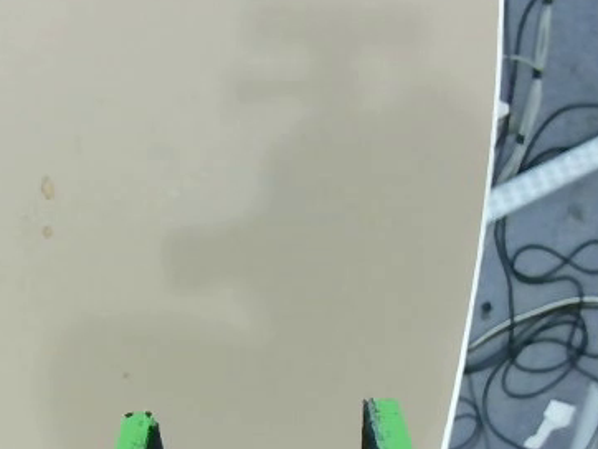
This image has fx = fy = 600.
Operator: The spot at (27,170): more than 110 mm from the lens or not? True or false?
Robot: True.
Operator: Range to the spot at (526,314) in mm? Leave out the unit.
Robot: 1293
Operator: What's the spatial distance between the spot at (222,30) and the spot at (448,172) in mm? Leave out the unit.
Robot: 130
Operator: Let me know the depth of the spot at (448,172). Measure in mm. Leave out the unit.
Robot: 296
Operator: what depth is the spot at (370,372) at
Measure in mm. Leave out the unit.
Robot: 319
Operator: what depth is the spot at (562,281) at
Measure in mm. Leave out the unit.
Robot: 1284
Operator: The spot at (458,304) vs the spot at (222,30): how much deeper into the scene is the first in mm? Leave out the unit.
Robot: 43
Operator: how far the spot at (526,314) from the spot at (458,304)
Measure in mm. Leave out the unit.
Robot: 1083
